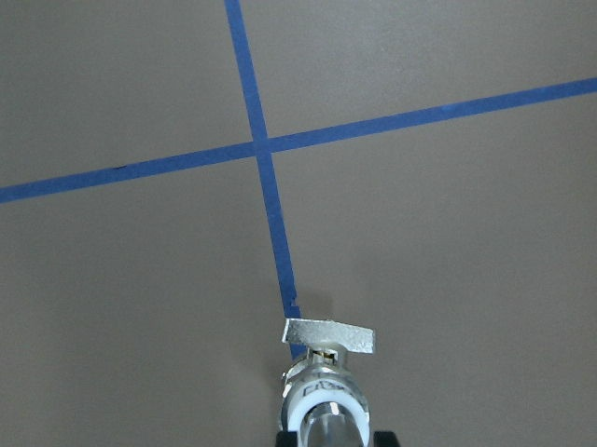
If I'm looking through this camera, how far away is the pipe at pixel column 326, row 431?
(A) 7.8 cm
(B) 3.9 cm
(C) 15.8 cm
C
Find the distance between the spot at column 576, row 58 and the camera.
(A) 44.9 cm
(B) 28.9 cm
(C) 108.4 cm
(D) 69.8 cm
B
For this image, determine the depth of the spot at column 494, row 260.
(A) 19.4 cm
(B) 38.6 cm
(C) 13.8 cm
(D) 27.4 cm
D
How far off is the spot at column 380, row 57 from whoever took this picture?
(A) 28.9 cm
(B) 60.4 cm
A
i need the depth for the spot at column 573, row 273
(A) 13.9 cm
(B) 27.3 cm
B
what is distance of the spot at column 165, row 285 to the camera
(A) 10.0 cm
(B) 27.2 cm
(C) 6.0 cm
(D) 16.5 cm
B
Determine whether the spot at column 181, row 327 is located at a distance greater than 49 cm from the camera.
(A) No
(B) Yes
A
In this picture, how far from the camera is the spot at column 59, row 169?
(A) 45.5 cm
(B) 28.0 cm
B
